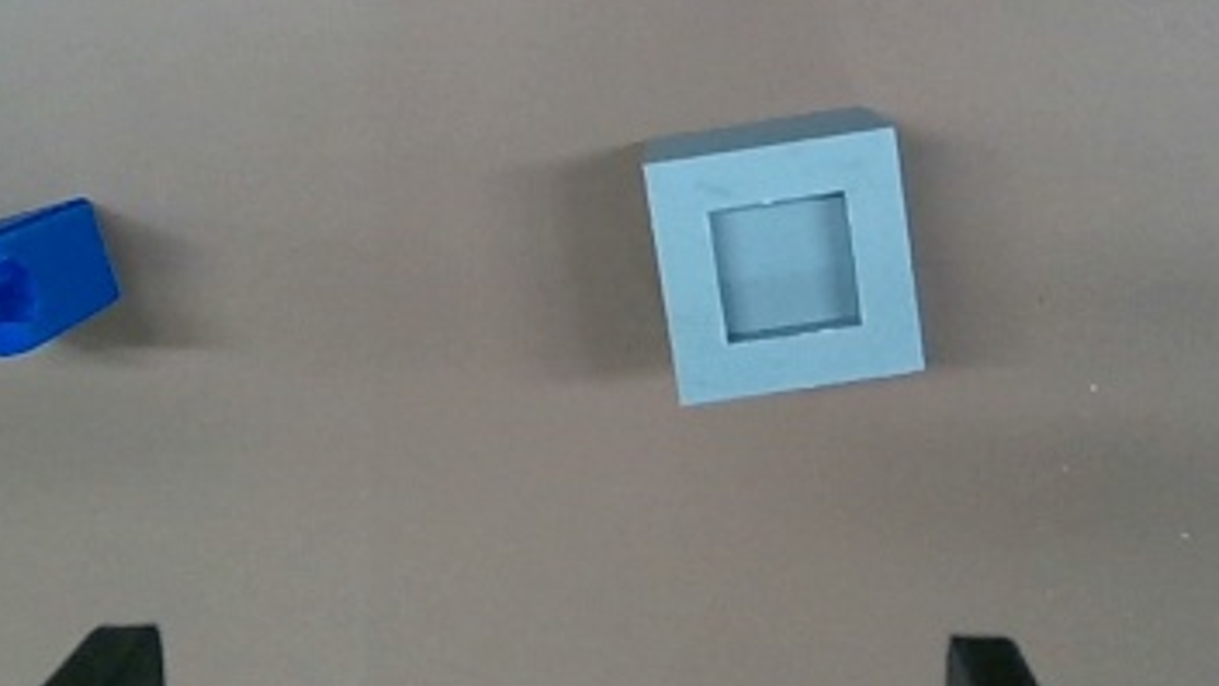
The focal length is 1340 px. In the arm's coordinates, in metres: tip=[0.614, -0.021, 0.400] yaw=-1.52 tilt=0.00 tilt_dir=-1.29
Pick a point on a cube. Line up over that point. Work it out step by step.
Cube: at (780, 216)
Going straight down, the gripper lands at: (640, 180)
Gap right in the image ~ 0.052 m
Gap up in the image ~ -0.005 m
Image right, in the arm's axes = (cos(yaw), sin(yaw)) = (cos(-1.52), sin(-1.52)) = (0.051, -0.999)
Image up, in the arm's axes = (-sin(yaw), cos(yaw)) = (0.999, 0.051)
Move = gap right * image right + gap up * image up = 0.052 * (0.051, -0.999) + (-0.005) * (0.999, 0.051) = (-0.002, -0.052) m
New position = tip + move = (0.614, -0.021) + (-0.002, -0.052) = (0.612, -0.073) m
Distance to move = sqrt((-0.002)**2 + (-0.052)**2) = 0.052 m
Already lined up (within 0.02 m)? 0.052 >= 0.02, so no
